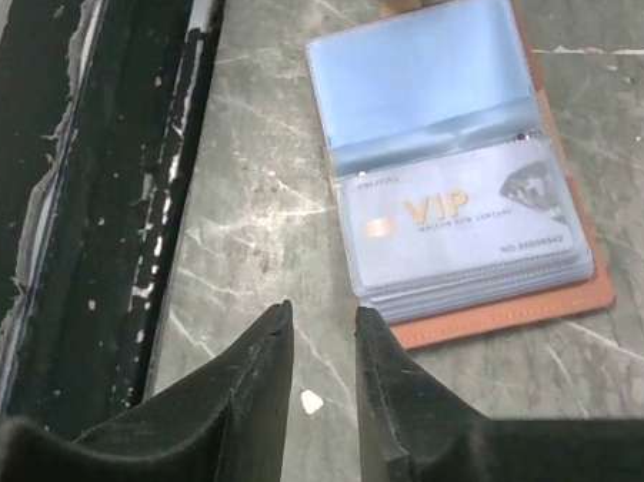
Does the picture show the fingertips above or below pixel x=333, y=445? In the picture, the fingertips are above pixel x=333, y=445.
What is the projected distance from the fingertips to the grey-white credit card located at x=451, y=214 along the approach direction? About 97 millimetres along the axis.
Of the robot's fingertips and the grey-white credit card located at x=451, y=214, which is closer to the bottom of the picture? The robot's fingertips are closer to the bottom edge than the grey-white credit card located at x=451, y=214.
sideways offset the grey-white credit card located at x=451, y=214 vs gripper For the grey-white credit card located at x=451, y=214: 51 millimetres right.
